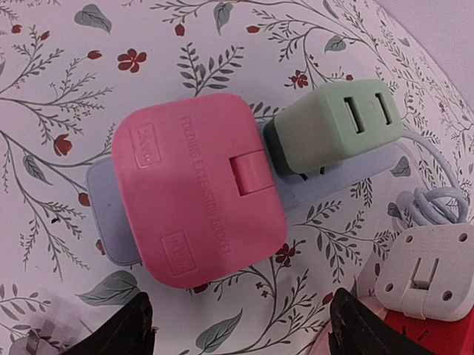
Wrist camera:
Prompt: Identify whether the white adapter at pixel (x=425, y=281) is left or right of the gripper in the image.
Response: right

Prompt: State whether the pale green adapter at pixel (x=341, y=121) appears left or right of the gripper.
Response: right

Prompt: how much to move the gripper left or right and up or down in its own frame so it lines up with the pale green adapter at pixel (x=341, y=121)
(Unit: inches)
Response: right by 1.2 in; up by 2.8 in

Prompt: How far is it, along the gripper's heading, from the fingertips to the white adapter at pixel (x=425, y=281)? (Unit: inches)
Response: roughly 0.3 in

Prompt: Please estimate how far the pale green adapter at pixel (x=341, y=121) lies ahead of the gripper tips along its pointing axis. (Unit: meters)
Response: roughly 0.010 m

